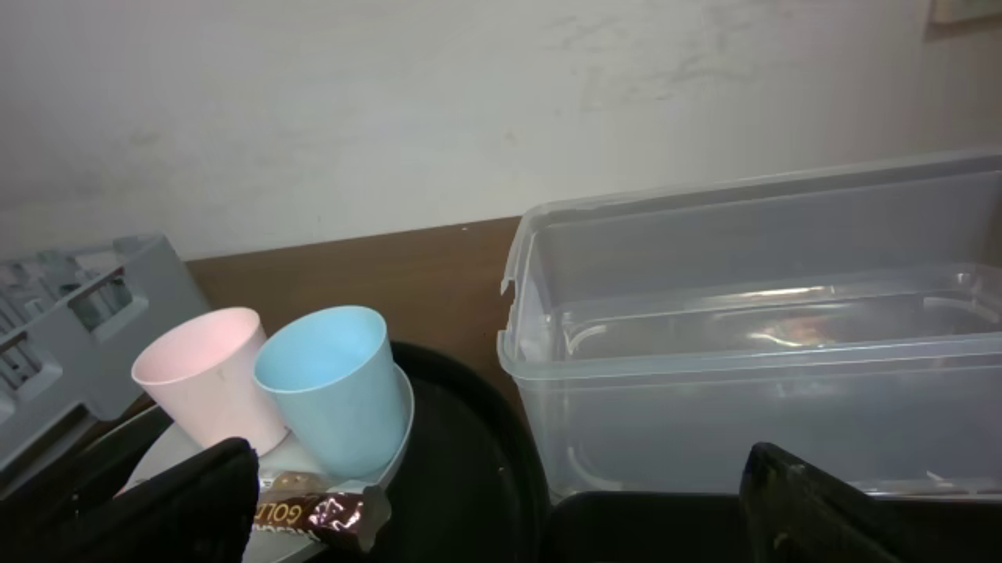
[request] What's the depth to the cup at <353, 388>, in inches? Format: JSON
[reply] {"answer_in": 10.1}
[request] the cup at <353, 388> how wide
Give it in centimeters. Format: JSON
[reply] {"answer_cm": 6.6}
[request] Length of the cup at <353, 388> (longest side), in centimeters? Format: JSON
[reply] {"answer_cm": 9.8}
